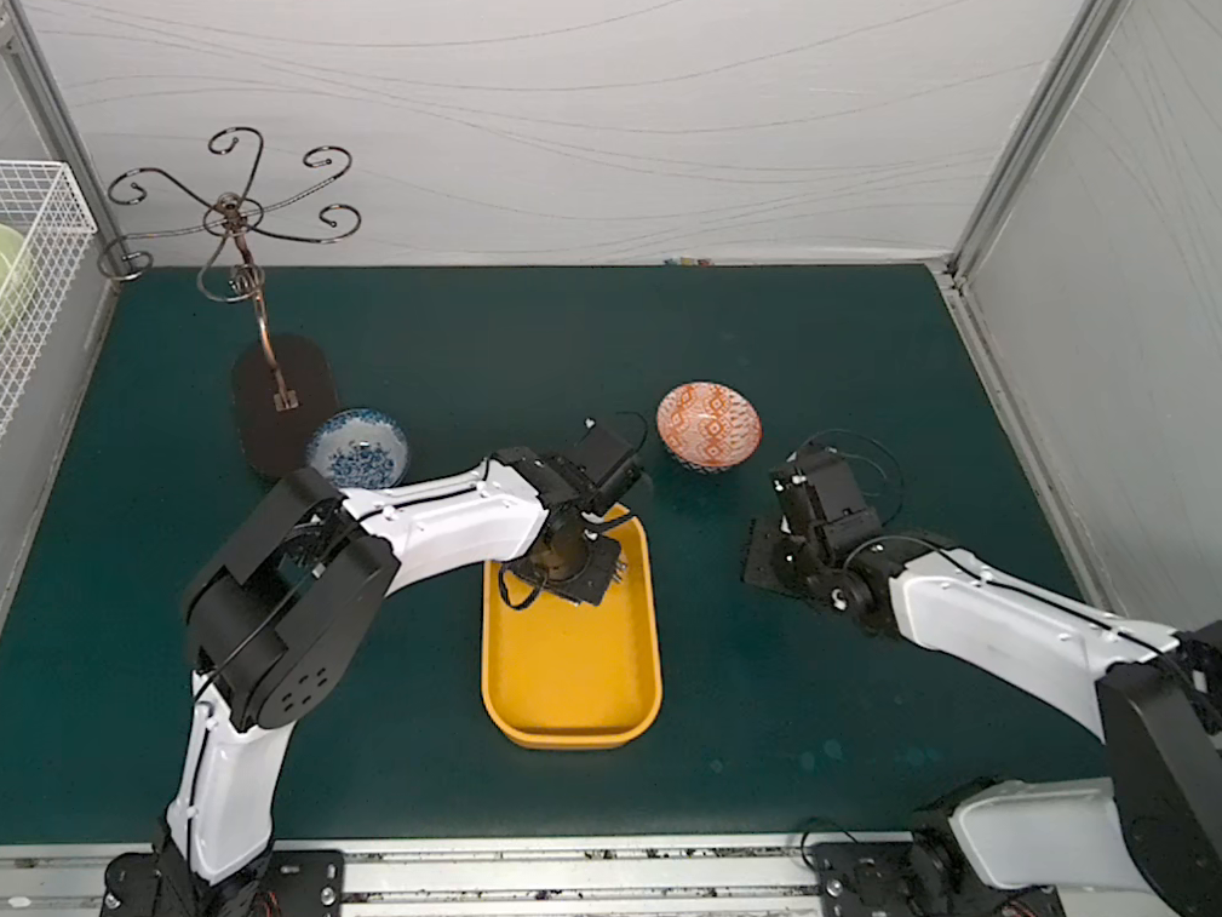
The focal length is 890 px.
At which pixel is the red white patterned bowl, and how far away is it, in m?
(709, 424), 1.058 m
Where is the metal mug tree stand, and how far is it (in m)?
(236, 219), 0.839 m
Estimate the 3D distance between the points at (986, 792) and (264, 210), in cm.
77.4
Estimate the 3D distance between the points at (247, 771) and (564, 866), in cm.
34.6
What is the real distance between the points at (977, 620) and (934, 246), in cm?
83.8
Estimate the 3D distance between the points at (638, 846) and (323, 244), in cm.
60.8
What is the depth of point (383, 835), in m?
0.791
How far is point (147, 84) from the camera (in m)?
1.051
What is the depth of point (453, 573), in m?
0.622
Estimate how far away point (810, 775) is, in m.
0.827
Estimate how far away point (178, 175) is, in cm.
86.3
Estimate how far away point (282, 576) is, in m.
0.550
